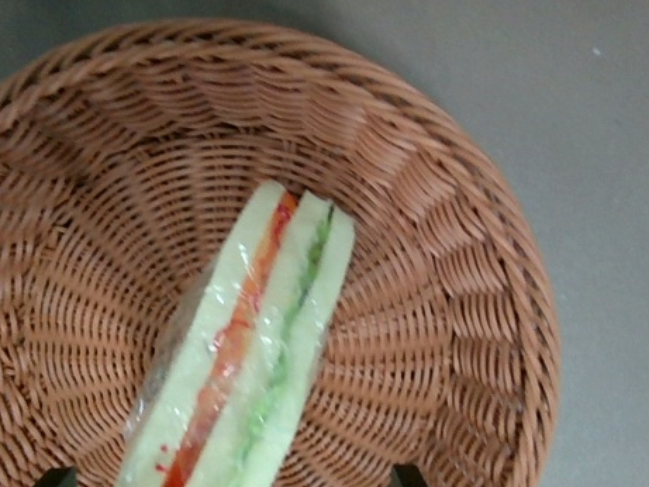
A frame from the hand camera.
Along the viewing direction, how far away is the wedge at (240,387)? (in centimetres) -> 18.6 cm.
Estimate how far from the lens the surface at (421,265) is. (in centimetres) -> 25.9 cm.
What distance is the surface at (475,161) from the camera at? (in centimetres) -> 21.2 cm.
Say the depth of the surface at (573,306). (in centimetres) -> 27.0 cm.
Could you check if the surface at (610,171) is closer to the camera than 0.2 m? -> No.
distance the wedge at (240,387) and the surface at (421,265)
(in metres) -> 0.112 m.
